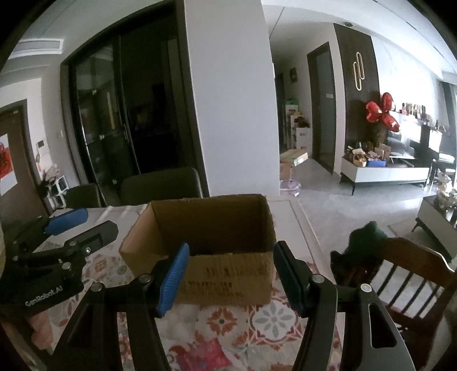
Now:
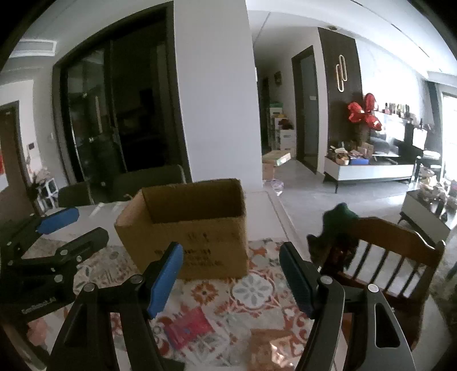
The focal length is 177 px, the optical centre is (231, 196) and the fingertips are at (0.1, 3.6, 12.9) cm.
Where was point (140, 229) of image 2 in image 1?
[148, 258]
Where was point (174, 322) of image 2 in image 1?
[188, 352]
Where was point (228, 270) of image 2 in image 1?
[249, 300]
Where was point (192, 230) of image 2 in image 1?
[212, 264]
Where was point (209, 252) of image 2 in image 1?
[230, 285]
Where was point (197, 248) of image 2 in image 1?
[216, 280]
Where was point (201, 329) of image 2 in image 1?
[218, 362]
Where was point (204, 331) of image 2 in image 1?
[220, 364]
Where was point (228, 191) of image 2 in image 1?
[251, 207]
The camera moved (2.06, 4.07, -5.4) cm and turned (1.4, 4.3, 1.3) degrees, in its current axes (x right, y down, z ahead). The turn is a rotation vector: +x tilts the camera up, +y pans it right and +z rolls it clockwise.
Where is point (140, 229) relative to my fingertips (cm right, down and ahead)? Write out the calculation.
Match in image 1: (148, 258)
Lens distortion: too large to triangulate
Estimated depth ~ 25.7 cm
Right of the camera ~ -14.9 cm
Down from the camera ~ 5.4 cm
From the fingertips = (right, down, depth) - fingertips = (-14.9, 5.4, 25.7) - (0.1, 3.6, 12.9) = (-15.0, 1.8, 12.8) cm
Between the fingers? no
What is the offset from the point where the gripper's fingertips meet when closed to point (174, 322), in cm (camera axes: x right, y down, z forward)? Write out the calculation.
Match in image 1: (188, 352)
Lens distortion: too large to triangulate
Estimated depth ~ 23.4 cm
Right of the camera ~ -9.8 cm
Down from the camera ~ 21.5 cm
From the fingertips = (right, down, depth) - fingertips = (-9.8, 21.5, 23.4) - (0.1, 3.6, 12.9) = (-9.9, 17.9, 10.5) cm
Between the fingers? no
